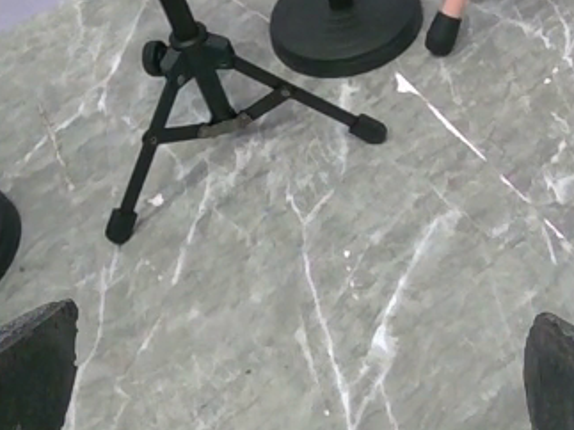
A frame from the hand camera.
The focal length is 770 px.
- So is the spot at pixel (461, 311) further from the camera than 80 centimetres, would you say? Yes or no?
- no
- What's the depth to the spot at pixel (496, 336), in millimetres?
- roughly 380 millimetres
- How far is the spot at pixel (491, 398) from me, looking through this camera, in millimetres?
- roughly 360 millimetres
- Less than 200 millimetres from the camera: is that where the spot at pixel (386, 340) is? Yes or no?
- no
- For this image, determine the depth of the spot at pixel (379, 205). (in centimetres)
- roughly 45.0 centimetres
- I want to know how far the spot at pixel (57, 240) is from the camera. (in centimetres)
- roughly 49.6 centimetres
